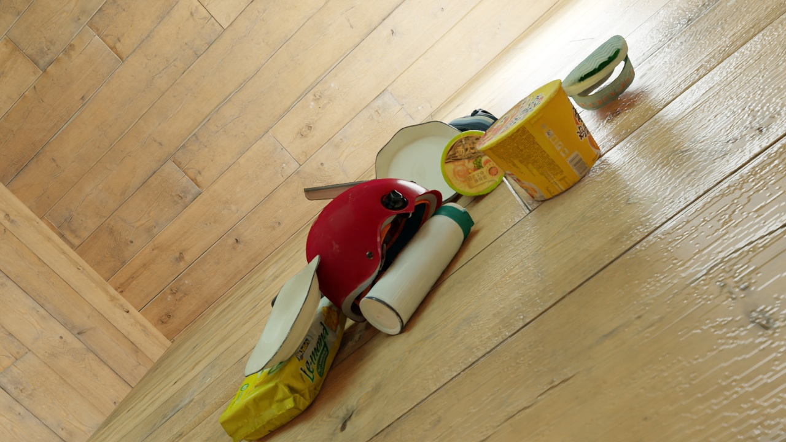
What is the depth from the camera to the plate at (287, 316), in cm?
78.5
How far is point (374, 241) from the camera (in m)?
0.801
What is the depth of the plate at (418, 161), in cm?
114.7
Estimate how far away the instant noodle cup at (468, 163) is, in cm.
101.6
